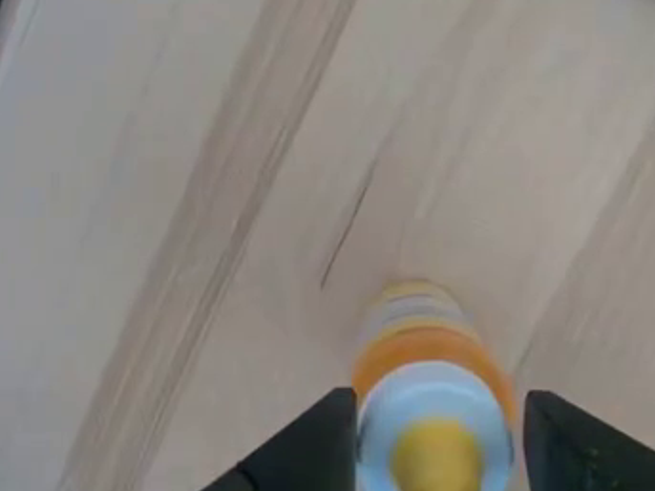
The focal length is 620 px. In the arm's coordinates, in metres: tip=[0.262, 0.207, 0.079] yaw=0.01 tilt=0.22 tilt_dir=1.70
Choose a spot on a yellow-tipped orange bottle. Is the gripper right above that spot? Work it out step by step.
Yellow-tipped orange bottle: pixel (426, 411)
Where the gripper would land: (439, 423)
Offset right in the picture: about -0.003 m
Offset up in the picture: about 0.003 m
Picture right, in the arm's axes = (cos(yaw), sin(yaw)) = (cos(0.01), sin(0.01)) = (1.000, 0.010)
Picture up, in the arm's axes = (-sin(yaw), cos(yaw)) = (-0.010, 1.000)
Move = offset right * picture right + offset up * picture up = -0.003 * (1.000, 0.010) + 0.003 * (-0.010, 1.000) = (-0.003, 0.003) m
Goal = tip + move = (0.262, 0.207) + (-0.003, 0.003) = (0.259, 0.210) m
Length of the move = sqrt((-0.003)^2 + 0.003^2) = 0.004 m
Lined up (within 0.02 m)? 0.004 < 0.02, so yes
